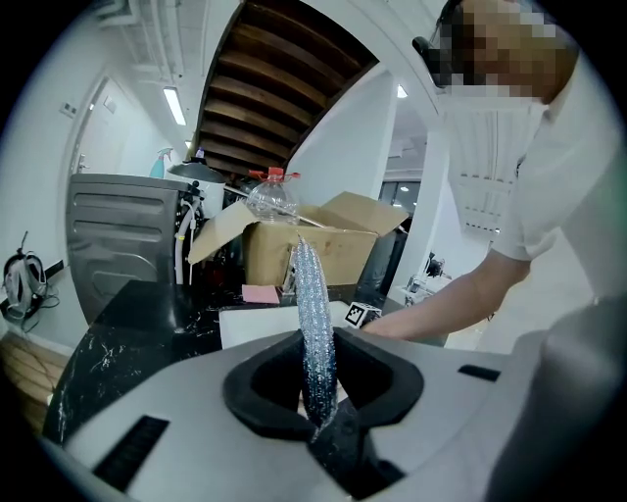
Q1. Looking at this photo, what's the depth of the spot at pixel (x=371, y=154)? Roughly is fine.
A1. 97 cm

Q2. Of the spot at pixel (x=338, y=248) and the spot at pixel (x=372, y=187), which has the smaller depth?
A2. the spot at pixel (x=338, y=248)

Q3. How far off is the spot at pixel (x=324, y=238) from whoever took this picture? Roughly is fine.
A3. 55 cm

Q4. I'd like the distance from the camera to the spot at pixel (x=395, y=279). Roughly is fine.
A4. 155 cm

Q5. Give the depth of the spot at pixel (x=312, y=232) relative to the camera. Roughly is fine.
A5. 51 cm

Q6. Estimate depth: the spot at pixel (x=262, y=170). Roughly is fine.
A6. 205 cm

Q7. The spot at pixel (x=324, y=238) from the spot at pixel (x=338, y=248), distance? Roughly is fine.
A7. 9 cm

